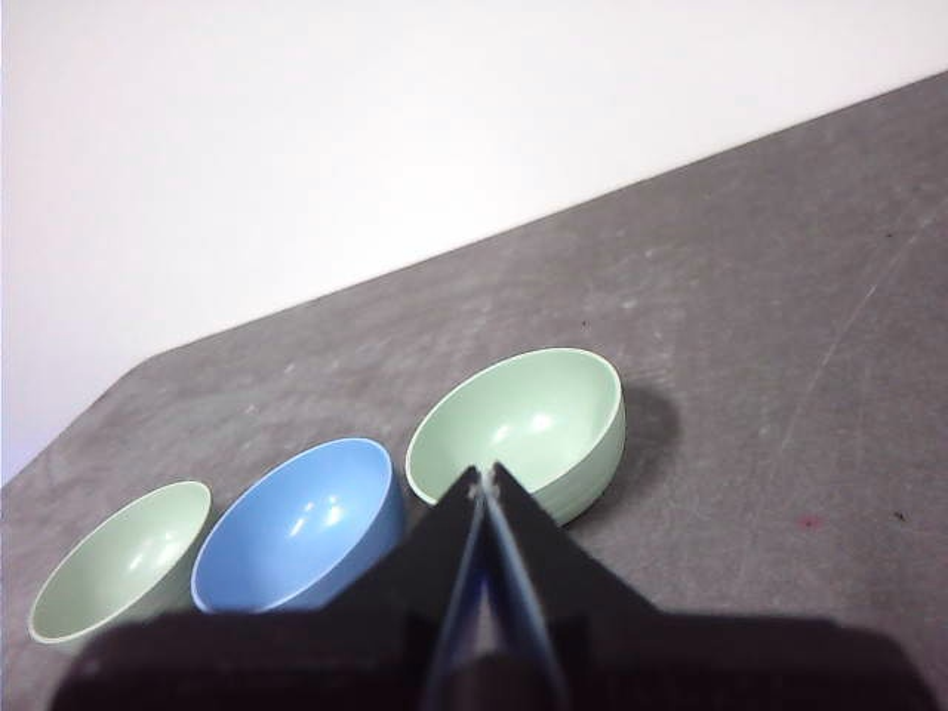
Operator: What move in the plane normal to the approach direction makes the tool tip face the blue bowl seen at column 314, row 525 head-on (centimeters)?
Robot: 11.7 centimeters left and 20.5 centimeters down should do it.
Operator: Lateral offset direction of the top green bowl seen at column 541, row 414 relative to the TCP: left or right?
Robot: From what I can see, right.
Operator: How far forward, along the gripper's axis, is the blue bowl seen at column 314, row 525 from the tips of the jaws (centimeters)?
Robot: Close to 27.1 centimeters.
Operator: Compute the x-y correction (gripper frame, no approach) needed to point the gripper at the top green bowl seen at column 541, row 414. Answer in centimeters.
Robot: The in-plane displacement from the gripper axis to the top green bowl seen at column 541, row 414 amounts to 3.6 centimeters right and 11.8 centimeters down.
